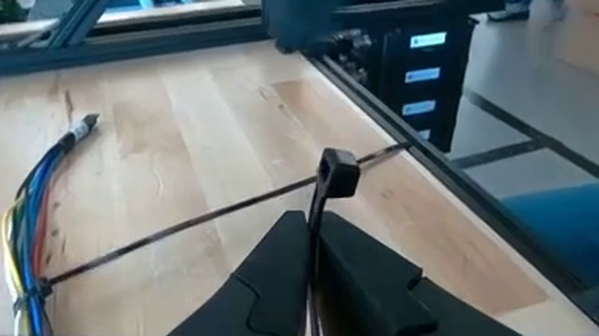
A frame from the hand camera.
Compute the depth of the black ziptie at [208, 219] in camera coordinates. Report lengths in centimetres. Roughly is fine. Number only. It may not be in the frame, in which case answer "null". 29
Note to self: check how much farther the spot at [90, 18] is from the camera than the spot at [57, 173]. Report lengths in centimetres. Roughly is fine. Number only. 14
